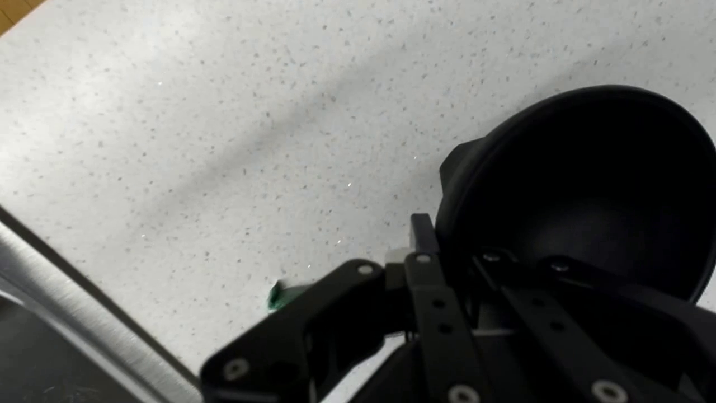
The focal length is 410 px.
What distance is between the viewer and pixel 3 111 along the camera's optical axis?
239 mm

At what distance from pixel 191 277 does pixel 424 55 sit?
216 mm

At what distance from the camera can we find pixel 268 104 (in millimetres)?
254

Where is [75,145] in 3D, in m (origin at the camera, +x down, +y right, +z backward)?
(-0.035, -0.174, -0.250)

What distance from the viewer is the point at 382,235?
0.290 meters

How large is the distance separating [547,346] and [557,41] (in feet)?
0.777

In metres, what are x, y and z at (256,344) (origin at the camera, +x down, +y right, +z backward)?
(0.032, -0.024, -0.092)

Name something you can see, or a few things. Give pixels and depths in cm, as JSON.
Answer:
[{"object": "bowl", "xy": [593, 184], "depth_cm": 18.9}]

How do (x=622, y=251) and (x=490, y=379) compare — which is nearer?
(x=490, y=379)

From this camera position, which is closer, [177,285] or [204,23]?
[204,23]

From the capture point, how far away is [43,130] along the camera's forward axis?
245 mm

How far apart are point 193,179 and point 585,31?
26.7cm

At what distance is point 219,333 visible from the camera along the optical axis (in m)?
0.303

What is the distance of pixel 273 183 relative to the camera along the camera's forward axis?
0.270 metres

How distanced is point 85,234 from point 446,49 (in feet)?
0.853

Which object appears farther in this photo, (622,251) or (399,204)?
(399,204)

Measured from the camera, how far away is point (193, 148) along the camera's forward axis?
0.258m

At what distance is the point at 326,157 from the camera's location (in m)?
0.268
